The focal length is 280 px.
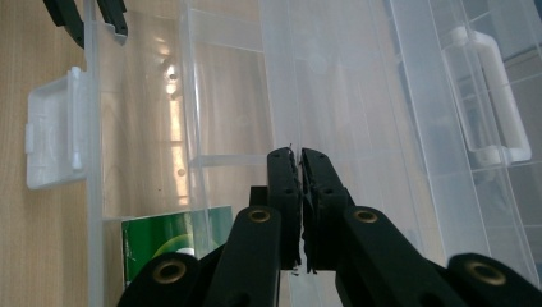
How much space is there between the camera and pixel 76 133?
0.156 m

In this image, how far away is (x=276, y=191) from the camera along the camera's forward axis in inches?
3.29

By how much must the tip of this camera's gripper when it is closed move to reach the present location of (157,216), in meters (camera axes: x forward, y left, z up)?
(0.072, 0.084, -0.033)

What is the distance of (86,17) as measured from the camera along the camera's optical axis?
17.3 cm

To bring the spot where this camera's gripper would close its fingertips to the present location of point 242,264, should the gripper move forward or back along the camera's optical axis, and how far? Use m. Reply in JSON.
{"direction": "back", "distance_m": 0.056}

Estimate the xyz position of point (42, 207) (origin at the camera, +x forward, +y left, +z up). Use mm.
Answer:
(215, 178, -42)

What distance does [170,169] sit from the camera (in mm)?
269

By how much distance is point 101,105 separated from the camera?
0.252 metres

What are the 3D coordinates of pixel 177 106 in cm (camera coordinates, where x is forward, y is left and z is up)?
(28.7, 9.6, 4.9)

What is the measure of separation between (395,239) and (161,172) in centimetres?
24.0

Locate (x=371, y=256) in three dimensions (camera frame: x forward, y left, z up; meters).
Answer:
(0.058, -0.021, -0.021)

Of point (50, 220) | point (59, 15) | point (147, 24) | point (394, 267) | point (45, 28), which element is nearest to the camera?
point (394, 267)

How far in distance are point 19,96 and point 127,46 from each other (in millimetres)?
100

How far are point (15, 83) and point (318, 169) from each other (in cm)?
26.6

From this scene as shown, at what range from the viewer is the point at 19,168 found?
214 millimetres

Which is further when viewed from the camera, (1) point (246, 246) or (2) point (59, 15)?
(2) point (59, 15)

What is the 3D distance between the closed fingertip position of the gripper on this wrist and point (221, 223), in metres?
0.109

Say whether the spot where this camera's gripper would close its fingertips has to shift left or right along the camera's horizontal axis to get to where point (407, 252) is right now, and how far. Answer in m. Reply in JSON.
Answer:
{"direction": "right", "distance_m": 0.020}

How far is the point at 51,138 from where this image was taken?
0.595ft

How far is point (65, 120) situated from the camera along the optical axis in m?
0.179

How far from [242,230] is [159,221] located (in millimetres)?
137

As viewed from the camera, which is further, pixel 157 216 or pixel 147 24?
pixel 147 24

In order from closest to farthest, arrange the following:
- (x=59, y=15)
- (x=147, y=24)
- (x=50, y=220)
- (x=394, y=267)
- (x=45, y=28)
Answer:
(x=394, y=267), (x=59, y=15), (x=50, y=220), (x=45, y=28), (x=147, y=24)

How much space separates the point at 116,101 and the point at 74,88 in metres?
0.101

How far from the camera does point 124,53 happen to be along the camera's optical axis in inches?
10.73

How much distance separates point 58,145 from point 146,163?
85 millimetres

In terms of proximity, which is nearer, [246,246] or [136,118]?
[246,246]
